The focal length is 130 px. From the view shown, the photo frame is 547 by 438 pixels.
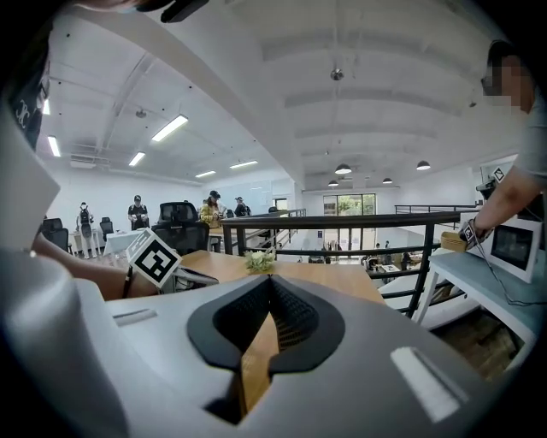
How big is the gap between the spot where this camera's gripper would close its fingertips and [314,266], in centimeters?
69.0

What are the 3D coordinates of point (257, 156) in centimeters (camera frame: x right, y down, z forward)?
(-73.1, -278.6, 581.0)

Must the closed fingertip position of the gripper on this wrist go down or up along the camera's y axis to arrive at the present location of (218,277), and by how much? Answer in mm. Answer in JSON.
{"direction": "down", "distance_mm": 279}

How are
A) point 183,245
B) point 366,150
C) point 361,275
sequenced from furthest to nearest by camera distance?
point 366,150
point 183,245
point 361,275

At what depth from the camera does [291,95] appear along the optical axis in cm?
254.5

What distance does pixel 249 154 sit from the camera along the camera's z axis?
5681 millimetres

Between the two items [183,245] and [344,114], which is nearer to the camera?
[183,245]

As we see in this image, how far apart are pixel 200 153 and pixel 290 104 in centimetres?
421.7

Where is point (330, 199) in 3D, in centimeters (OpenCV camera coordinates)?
(315.7, -83.0, 676.7)

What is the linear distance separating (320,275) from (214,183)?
6.880 meters

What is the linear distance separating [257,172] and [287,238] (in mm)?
3813

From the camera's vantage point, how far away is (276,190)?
19.935ft

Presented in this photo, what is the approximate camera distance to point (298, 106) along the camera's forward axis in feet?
9.589

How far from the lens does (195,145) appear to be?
4.208 metres

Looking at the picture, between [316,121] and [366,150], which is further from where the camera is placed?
[366,150]

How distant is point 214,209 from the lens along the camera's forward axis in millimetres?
2563

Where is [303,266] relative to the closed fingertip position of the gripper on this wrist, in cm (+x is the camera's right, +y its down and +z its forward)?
(18.6, 24.8, 60.6)

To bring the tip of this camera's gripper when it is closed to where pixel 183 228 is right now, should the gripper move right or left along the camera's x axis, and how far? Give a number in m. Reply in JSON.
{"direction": "left", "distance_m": 0.768}

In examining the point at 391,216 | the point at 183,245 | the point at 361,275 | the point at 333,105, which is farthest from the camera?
the point at 333,105

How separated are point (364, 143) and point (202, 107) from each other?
5.968 metres

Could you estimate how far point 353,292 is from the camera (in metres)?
0.416

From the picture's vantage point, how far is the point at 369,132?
3.623 m

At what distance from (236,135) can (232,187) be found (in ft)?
8.570

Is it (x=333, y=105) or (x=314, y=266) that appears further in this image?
(x=333, y=105)

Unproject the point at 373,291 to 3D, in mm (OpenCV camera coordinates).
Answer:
(405, 308, 397)

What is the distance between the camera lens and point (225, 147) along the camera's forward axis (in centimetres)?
485.4

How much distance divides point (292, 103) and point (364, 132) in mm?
2957
